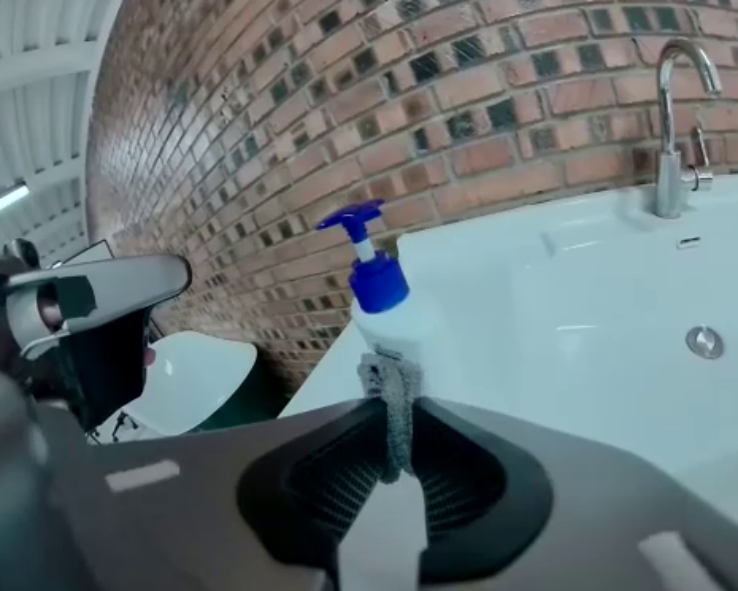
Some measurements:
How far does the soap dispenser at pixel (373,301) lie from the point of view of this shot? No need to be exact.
12 cm
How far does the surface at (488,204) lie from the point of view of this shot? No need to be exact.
38 cm
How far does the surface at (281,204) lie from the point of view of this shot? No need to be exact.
59 cm
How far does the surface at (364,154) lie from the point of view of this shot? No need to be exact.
43 cm
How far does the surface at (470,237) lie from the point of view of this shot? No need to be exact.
40 cm
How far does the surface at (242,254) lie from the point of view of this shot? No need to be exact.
79 cm
